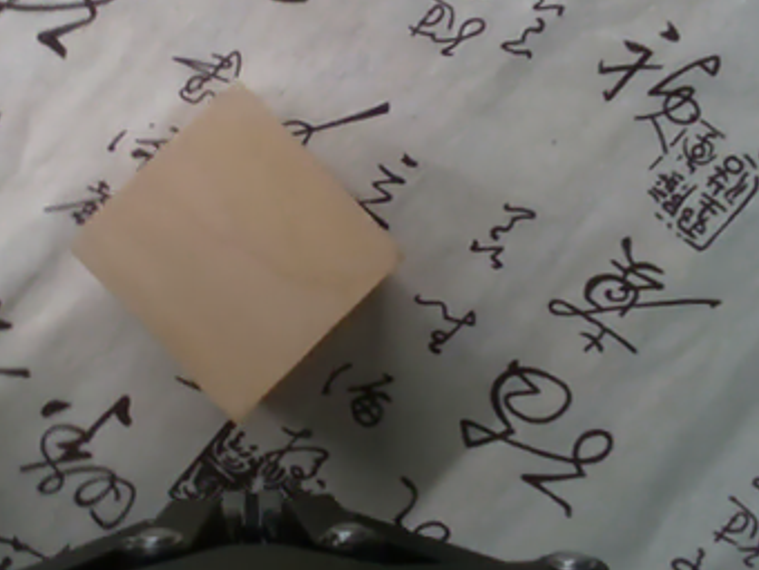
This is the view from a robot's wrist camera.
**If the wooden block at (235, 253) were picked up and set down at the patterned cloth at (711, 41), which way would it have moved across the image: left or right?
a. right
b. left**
a.

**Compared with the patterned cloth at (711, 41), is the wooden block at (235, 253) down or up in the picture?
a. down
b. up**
a.

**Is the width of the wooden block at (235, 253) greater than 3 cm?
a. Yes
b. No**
a.

